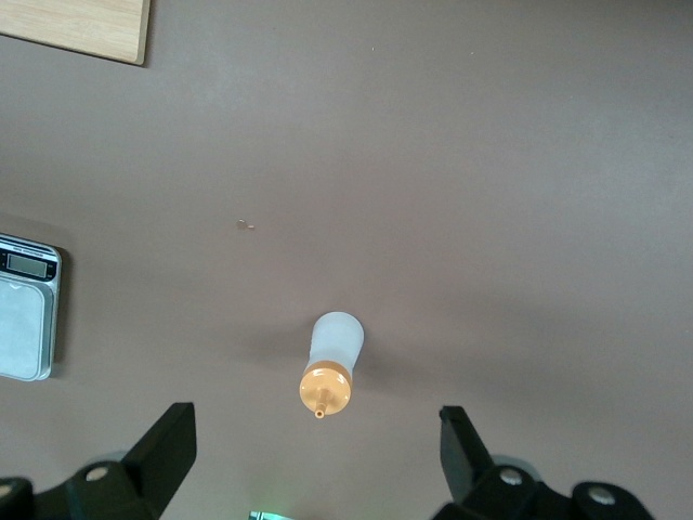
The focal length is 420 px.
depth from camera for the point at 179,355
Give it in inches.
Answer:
approximately 24 in
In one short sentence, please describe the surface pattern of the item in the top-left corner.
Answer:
It has a pale, light-brown wood-grain pattern.
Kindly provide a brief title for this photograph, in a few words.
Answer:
Robot Gripper Above a Tabletop
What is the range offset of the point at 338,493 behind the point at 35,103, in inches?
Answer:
approximately 4 in
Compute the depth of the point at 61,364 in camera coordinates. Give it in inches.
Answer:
approximately 25 in
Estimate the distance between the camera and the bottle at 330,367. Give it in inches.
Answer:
approximately 17 in
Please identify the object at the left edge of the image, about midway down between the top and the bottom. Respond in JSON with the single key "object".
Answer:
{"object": "digital scale"}
